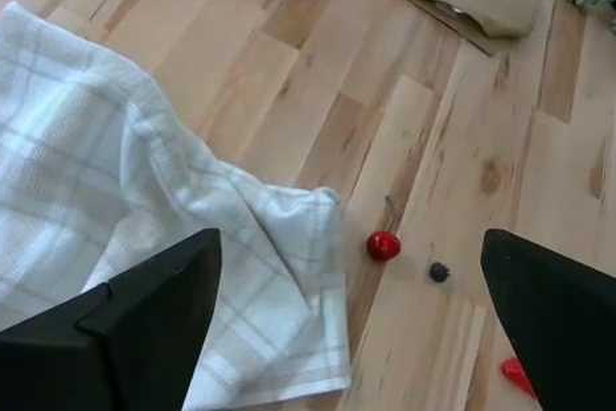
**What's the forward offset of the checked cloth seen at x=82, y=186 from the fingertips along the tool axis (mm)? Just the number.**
127

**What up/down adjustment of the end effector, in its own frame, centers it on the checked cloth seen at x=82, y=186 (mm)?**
down 32

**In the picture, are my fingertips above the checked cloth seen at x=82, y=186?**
no

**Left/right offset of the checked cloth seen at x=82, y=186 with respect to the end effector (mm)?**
left 146

